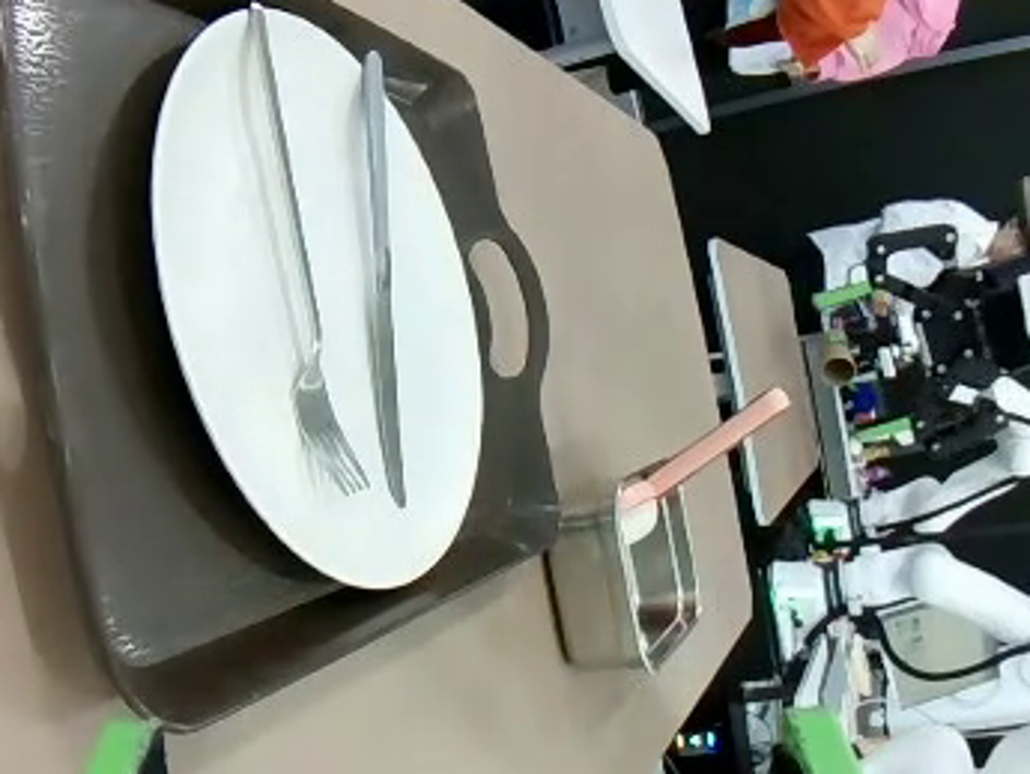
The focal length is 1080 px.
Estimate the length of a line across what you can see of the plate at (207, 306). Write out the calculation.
True size ≈ 25.3 cm
Edge pixels: (218, 22), (417, 579)
Size in pixels = √((417 − 218)² + (579 − 22)²) = 591 px
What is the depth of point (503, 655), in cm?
60.8
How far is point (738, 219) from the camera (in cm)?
435.6
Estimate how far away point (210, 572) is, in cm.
38.1
